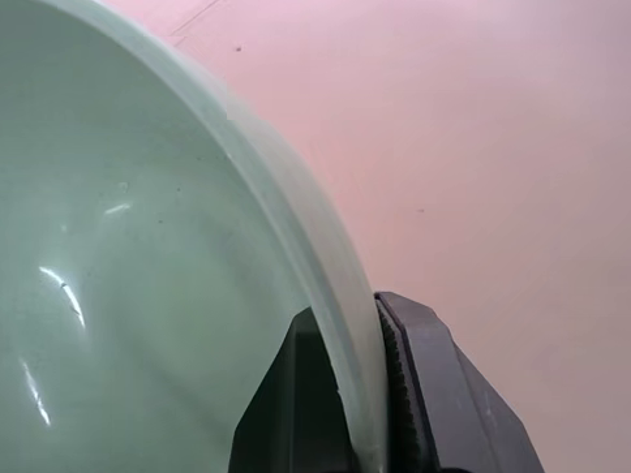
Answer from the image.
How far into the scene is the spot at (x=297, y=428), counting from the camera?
5.9cm or so.
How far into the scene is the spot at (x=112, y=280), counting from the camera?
12.5cm or so.
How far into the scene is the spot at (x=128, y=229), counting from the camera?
12.2cm or so.
